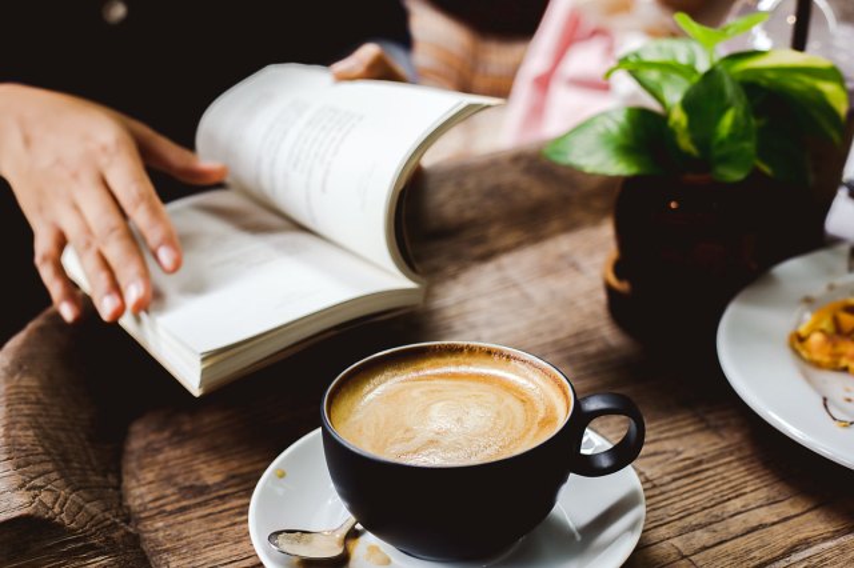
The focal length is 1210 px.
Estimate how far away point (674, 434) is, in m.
0.588
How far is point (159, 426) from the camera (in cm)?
61.2
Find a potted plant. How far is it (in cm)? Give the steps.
Pixel: (707, 171)
Endpoints: (635, 334), (766, 16)
Span in the image = √((766 - 635)² + (334 - 16)²) = 344 px
True span ≈ 18.0 cm
Distance = focal length × true span / span in the image = 1210 × 18.0 / 344 = 63.3 cm
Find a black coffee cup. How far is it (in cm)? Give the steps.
Pixel: (469, 487)
Endpoints: (332, 482), (642, 439)
Span in the image = √((642 - 332)² + (482 - 439)²) = 313 px
True span ≈ 12.3 cm
Distance = focal length × true span / span in the image = 1210 × 12.3 / 313 = 47.5 cm
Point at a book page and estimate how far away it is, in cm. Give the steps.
Pixel: (248, 272)
Endpoints: (78, 278), (411, 283)
Span in the image = √((411 - 78)² + (283 - 278)²) = 333 px
True span ≈ 17.6 cm
Distance = focal length × true span / span in the image = 1210 × 17.6 / 333 = 64.0 cm
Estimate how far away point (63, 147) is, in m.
0.687
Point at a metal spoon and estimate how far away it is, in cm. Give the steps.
Pixel: (312, 542)
Endpoints: (271, 544), (346, 539)
Span in the image = √((346 - 271)² + (544 - 539)²) = 75 px
True span ≈ 3.1 cm
Distance = focal length × true span / span in the image = 1210 × 3.1 / 75 = 50.0 cm
